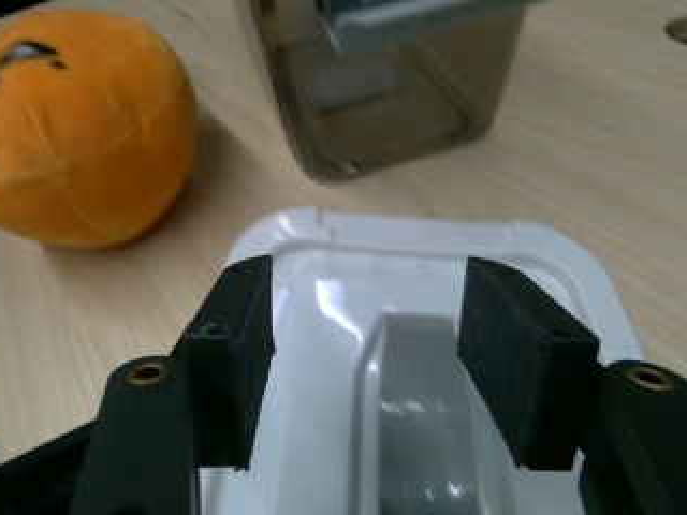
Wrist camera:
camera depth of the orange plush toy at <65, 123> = 7.4 inches
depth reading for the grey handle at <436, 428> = 6.4 inches
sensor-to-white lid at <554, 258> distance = 8.5 inches
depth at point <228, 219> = 10.5 inches
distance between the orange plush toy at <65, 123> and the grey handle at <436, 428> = 7.5 inches
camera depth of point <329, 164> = 10.5 inches
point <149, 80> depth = 8.5 inches
